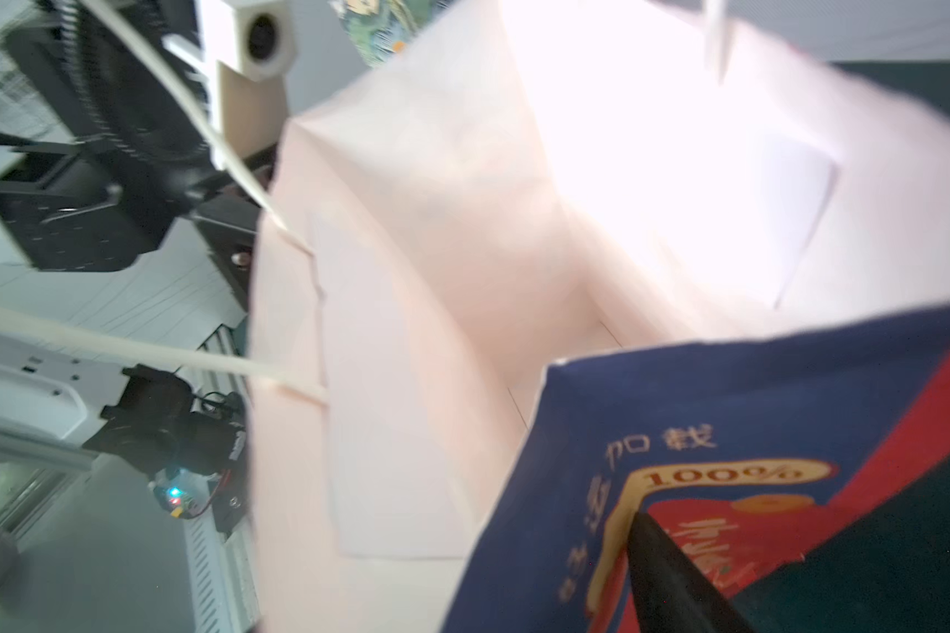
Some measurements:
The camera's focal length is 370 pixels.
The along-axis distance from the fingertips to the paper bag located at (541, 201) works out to 7 inches.
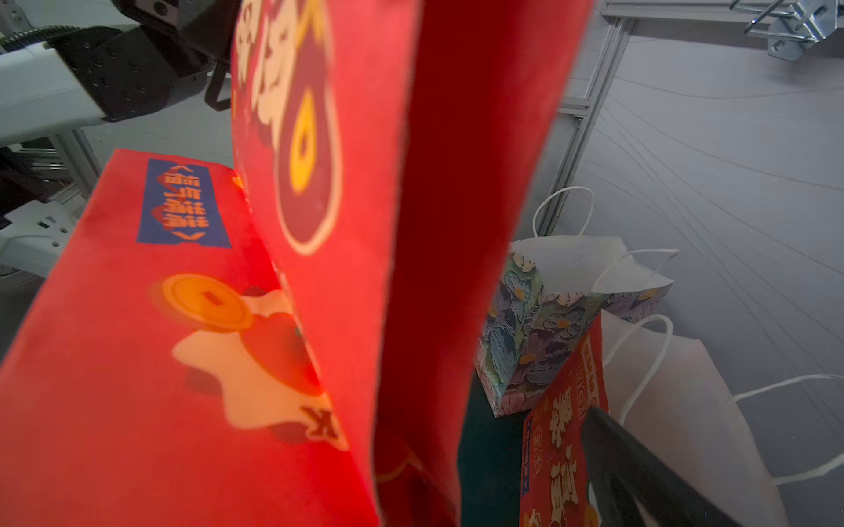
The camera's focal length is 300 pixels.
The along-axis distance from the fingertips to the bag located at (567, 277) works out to 13 inches.
